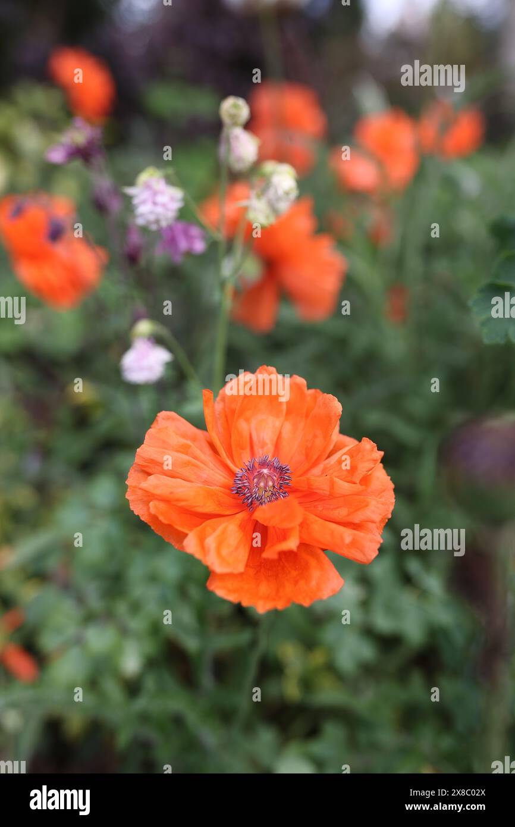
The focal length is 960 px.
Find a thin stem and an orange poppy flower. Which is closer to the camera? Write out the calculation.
Thin stem: pixel (222, 284), depth ≈ 49.8 cm
Orange poppy flower: pixel (263, 490), depth ≈ 42.3 cm
Compare the depths: 42.3 < 49.8
Closer to the camera: orange poppy flower
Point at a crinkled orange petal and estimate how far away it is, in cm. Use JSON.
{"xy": [280, 580], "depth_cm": 39.3}
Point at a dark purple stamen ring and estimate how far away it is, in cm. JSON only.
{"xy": [262, 481], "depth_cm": 42.5}
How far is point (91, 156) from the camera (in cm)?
51.8
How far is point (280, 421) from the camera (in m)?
0.42
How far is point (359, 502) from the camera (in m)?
0.39
